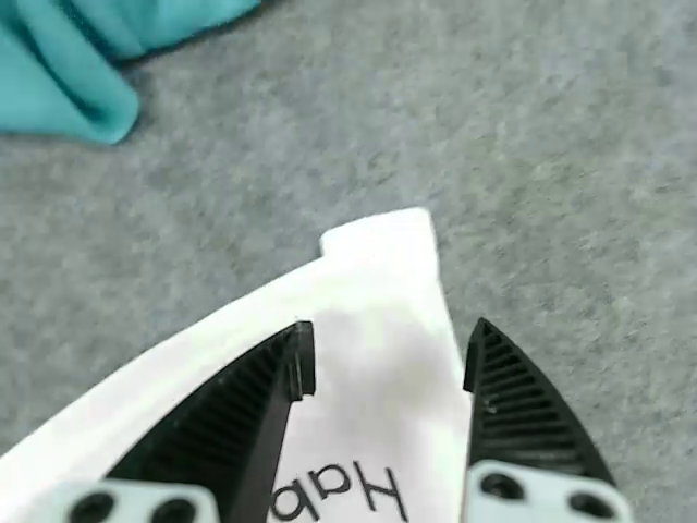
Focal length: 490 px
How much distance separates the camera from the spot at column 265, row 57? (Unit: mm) 124 millimetres.
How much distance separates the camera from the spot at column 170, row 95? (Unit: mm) 124 millimetres.
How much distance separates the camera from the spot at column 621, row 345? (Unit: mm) 168 millimetres.
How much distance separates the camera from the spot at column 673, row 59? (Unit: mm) 141 millimetres.
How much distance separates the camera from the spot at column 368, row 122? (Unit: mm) 133 millimetres.
